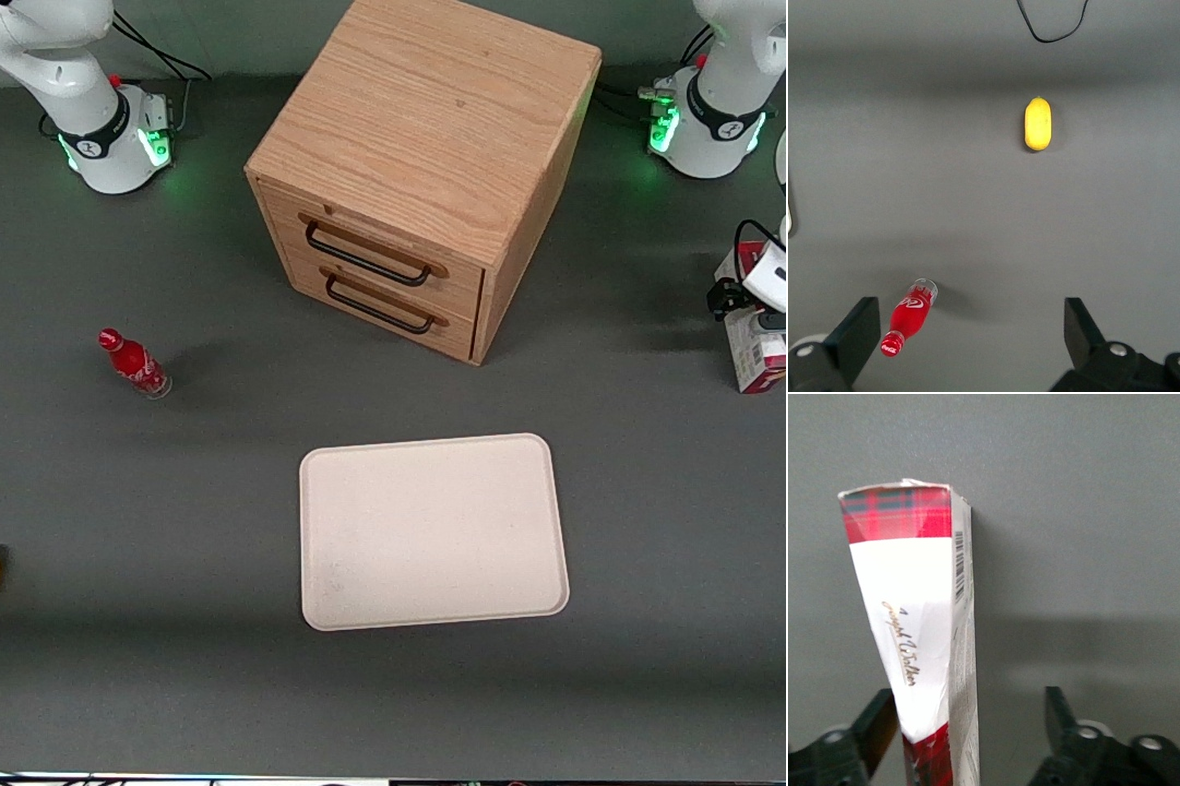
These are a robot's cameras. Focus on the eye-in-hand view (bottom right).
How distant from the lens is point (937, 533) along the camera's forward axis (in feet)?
0.346

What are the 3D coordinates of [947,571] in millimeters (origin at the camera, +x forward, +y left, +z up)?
(106, 12, 6)

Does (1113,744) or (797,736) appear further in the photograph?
(797,736)

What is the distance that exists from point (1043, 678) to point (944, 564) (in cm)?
14.9

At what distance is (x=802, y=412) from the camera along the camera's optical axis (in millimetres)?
206

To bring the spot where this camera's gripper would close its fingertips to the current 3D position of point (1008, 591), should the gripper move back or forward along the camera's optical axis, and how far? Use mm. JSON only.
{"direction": "forward", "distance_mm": 53}

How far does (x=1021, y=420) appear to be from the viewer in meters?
0.200

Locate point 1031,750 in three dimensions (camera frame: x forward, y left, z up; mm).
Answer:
(233, -36, -120)

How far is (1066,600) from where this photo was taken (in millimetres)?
215

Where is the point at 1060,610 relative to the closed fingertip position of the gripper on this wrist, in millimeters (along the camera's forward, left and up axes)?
(53, -61, 41)

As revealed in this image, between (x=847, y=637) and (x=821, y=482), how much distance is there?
10.7 centimetres

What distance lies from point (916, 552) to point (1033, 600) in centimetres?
12.6

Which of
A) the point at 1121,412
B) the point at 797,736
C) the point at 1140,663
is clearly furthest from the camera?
the point at 797,736

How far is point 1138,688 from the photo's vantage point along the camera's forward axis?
222 mm

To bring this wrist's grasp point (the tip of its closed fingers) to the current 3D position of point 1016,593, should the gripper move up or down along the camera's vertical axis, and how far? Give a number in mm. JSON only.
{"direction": "up", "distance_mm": 53}

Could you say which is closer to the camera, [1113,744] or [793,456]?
[1113,744]

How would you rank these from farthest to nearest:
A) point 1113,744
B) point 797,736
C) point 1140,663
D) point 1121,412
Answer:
point 797,736
point 1140,663
point 1121,412
point 1113,744

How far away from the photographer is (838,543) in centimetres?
21.7

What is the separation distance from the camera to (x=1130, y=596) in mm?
213

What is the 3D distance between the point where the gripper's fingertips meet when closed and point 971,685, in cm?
2.4

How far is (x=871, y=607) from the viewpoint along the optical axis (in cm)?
10.9

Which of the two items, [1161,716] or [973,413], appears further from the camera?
[1161,716]

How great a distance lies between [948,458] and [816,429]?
87mm

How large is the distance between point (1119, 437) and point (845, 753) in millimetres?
220

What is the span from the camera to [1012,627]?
0.220 m

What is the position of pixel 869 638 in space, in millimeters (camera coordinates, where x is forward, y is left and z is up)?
(226, 82, -35)

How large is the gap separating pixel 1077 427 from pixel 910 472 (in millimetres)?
111
